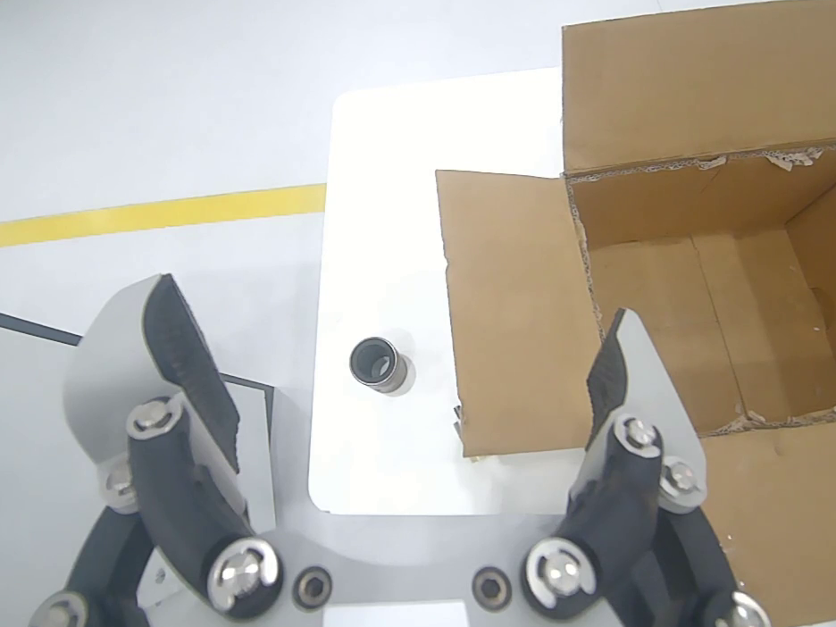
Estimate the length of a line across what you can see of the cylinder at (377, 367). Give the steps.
Actual size ≈ 4.9 cm
Opposite edges: (363, 383), (396, 348)
Apparent size = √((396 − 363)² + (383 − 348)²) = 48 px
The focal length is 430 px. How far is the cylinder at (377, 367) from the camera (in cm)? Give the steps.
Depth = focal length × actual size / apparent size = 430 × 4.9 / 48 = 43.9 cm
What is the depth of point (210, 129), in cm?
146.4
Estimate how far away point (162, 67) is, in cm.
159.9
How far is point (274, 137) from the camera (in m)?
1.421
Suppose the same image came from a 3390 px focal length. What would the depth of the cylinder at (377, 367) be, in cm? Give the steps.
Depth = focal length × actual size / apparent size = 3390 × 4.9 / 48 = 346.1 cm
